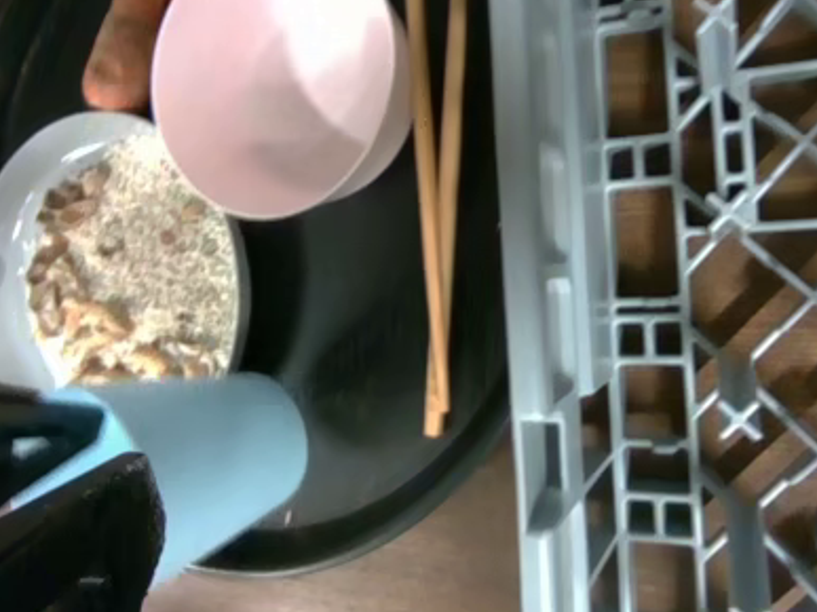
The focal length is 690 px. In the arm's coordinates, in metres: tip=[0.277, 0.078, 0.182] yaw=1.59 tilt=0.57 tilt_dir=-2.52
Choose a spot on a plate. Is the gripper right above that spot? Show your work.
Plate: pixel (13, 361)
Going straight down, the gripper lands at: (638, 348)
Gap right in the image: about -0.342 m
Gap up in the image: about -0.024 m
Image right, in the arm's axes = (cos(yaw), sin(yaw)) = (cos(1.59), sin(1.59)) = (-0.019, 1.000)
Image up, in the arm's axes = (-sin(yaw), cos(yaw)) = (-1.000, -0.019)
Move = gap right * image right + gap up * image up = -0.342 * (-0.019, 1.000) + (-0.024) * (-1.000, -0.019) = (0.030, -0.342) m
Target = tip + move = (0.277, 0.078) + (0.030, -0.342) = (0.307, -0.264) m
Distance to move = sqrt(0.030^2 + (-0.342)^2) = 0.343 m
Lined up (within 0.02 m)? 0.343 >= 0.02, so no
